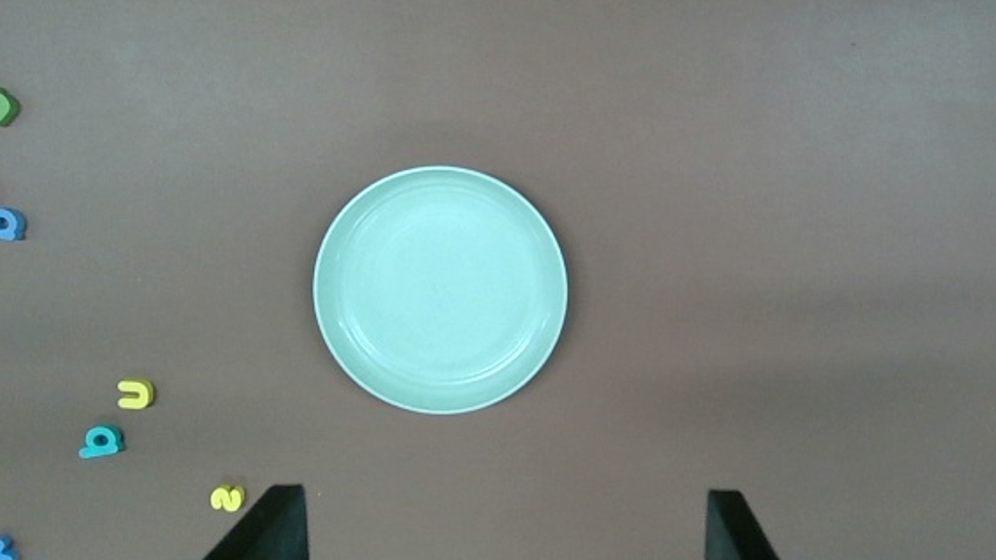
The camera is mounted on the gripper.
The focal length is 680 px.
Counting only the direction the gripper points, the blue plate at (441, 285) is ahead of the jaw tips by 39.2 centimetres.
The sideways correction needed to align the end effector with the blue plate at (441, 285) is 8.0 centimetres to the left.
